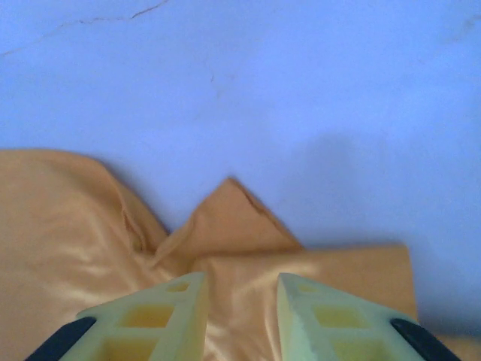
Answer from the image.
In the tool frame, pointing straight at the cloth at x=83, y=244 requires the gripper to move down.
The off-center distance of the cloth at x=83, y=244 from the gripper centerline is 13.8 cm to the left.
